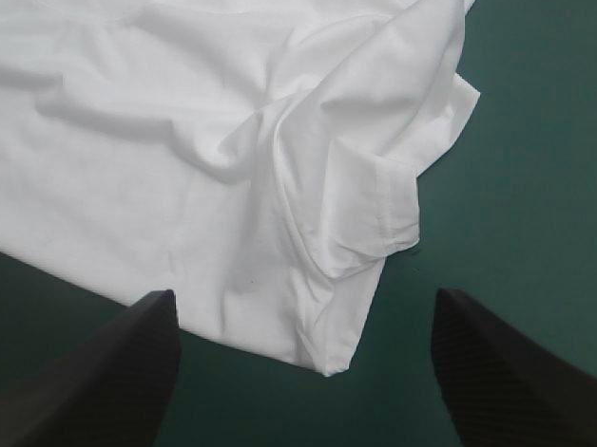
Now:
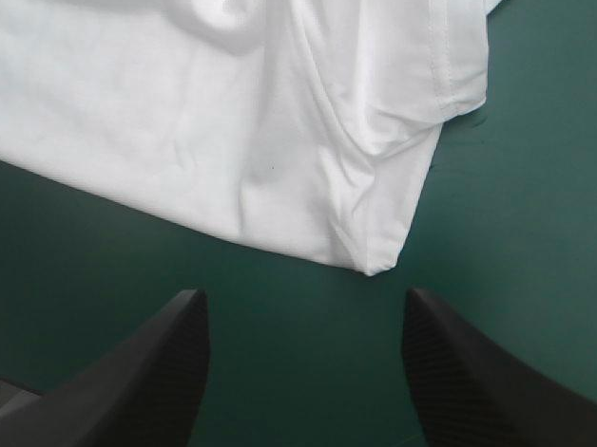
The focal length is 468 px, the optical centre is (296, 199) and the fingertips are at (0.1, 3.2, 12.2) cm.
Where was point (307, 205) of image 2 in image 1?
[278, 314]
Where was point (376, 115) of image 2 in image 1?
[336, 247]
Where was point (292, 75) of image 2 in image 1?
[272, 215]
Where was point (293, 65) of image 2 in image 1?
[273, 208]
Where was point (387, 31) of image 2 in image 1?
[346, 186]
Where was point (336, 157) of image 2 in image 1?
[303, 277]
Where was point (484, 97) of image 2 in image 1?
[417, 238]
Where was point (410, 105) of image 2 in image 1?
[362, 242]
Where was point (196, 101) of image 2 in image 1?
[190, 219]
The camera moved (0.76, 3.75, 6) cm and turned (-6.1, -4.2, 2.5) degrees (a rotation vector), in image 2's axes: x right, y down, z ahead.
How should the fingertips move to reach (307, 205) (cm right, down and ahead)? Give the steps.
In image 1: (278, 314)
Lens distortion: small
With the camera's turn undone = (278, 314) rotated by (6.1, 4.2, -2.5) degrees = (316, 262)
Disparity in y = 262 − 205 = 57 px
Pixels from centre = 262 − 199 = 63 px
Depth = (focal length × move down − pixels from centre × move ahead) / disparity = (468 × 3.75 − 63 × 6) / 57 = (1755 − 378) / 57 = 1377 / 57 = 24.2 cm
Right of the camera = (x − centre x) × depth / focal length = (307 − 296) × 24.2 / 468 = 0.6 cm
Down from the camera = (y − centre y) × depth / focal length = (205 − 199) × 24.2 / 468 = 0.3 cm
From the fingertips = (right, down, depth) − fingertips = (0.6, 0.3, 24.2) − (0.1, 3.2, 12.2) = (0.5, -2.9, 12.0) cm
Would the fingertips close on that exact spot? no
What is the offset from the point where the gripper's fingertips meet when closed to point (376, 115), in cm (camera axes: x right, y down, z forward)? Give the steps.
In image 1: (336, 247)
Lens distortion: small
With the camera's turn undone = (336, 247) rotated by (6.1, 4.2, -2.5) degrees = (372, 195)
Disparity in y = 195 − 115 = 80 px
Pixels from centre = 195 − 199 = -4 px
Depth = (focal length × move down − pixels from centre × move ahead) / disparity = (468 × 3.75 − (-4) × 6) / 80 = (1755 − (-24)) / 80 = 1779 / 80 = 22.2 cm
Right of the camera = (x − centre x) × depth / focal length = (376 − 296) × 22.2 / 468 = 3.8 cm
Down from the camera = (y − centre y) × depth / focal length = (115 − 199) × 22.2 / 468 = -4.0 cm
From the fingertips = (right, down, depth) − fingertips = (3.8, -4.0, 22.2) − (0.1, 3.2, 12.2) = (3.7, -7.2, 10.0) cm
Would the fingertips close on that exact spot? no
